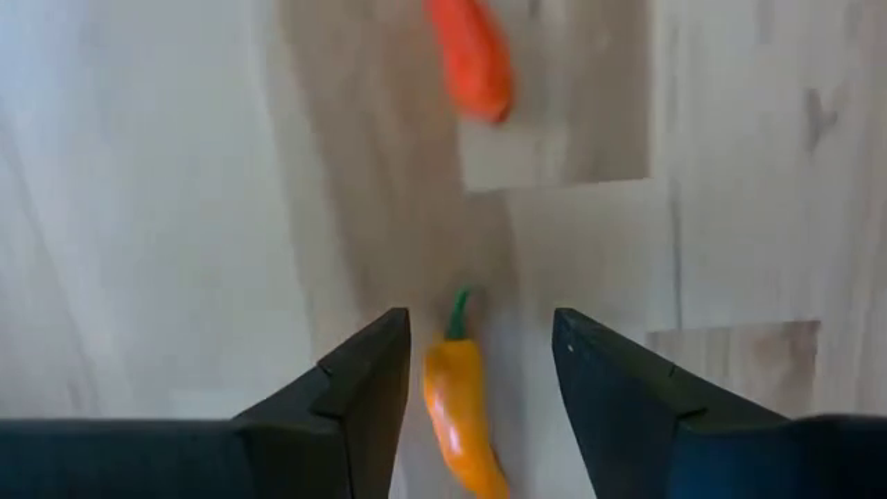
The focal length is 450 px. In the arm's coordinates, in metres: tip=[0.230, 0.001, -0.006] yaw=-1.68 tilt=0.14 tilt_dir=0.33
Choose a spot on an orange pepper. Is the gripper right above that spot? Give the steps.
Orange pepper: at (458, 410)
Where the gripper would land: (487, 320)
Offset right in the picture ≈ -0.007 m
Offset up in the picture ≈ -0.020 m
Picture right, in the arm's axes = (cos(yaw), sin(yaw)) = (cos(-1.68), sin(-1.68)) = (-0.109, -0.994)
Picture up, in the arm's axes = (-sin(yaw), cos(yaw)) = (0.994, -0.109)
Move = offset right · picture right + offset up · picture up = -0.007 · (-0.109, -0.994) + (-0.020) · (0.994, -0.109) = (-0.019, 0.009) m
Goal = tip + move = (0.230, 0.001) + (-0.019, 0.009) = (0.211, 0.010) m
Length of the move = √((-0.019)² + 0.009²) = 0.021 m
Lined up (within 0.02 m)? 0.021 ≥ 0.02, so no
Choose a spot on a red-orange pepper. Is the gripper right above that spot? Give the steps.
Red-orange pepper: at (471, 56)
Where the gripper would land: (487, 320)
Offset right in the picture ≈ -0.005 m
Offset up in the picture ≈ 0.063 m
Picture right, in the arm's axes = (cos(yaw), sin(yaw)) = (cos(-1.68), sin(-1.68)) = (-0.109, -0.994)
Picture up, in the arm's axes = (-sin(yaw), cos(yaw)) = (0.994, -0.109)
Move = offset right · picture right + offset up · picture up = -0.005 · (-0.109, -0.994) + 0.063 · (0.994, -0.109) = (0.063, -0.002) m
Goal = tip + move = (0.230, 0.001) + (0.063, -0.002) = (0.293, -0.001) m
Length of the move = √(0.063² + (-0.002)²) = 0.063 m
Lined up (within 0.02 m)? 0.063 ≥ 0.02, so no
